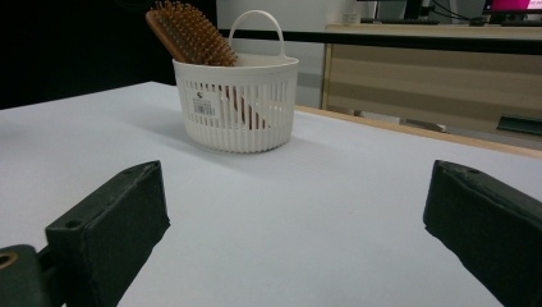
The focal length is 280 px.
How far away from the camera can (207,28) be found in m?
0.38

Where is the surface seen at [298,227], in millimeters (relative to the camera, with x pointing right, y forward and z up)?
(23, 222, -58)

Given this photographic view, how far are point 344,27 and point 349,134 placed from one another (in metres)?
1.13

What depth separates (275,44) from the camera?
1559mm

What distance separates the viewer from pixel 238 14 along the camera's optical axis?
159.9cm

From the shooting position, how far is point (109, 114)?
0.46 meters

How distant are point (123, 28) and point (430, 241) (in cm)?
128.6

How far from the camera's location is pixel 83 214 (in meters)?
0.06

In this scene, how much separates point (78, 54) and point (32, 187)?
0.93m

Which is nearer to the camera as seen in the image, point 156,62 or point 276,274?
point 276,274

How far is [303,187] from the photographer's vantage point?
274 mm

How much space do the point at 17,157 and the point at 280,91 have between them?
315mm

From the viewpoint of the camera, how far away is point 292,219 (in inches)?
9.06

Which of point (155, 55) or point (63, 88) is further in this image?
point (155, 55)

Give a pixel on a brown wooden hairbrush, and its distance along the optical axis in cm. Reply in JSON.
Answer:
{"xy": [188, 32], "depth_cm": 35.5}

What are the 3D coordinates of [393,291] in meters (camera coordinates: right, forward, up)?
(0.076, 0.169, -0.084)

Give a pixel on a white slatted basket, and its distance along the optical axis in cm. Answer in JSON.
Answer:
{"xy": [239, 115], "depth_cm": 31.0}

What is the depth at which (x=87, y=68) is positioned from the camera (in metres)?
1.01

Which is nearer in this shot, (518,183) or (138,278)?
(138,278)
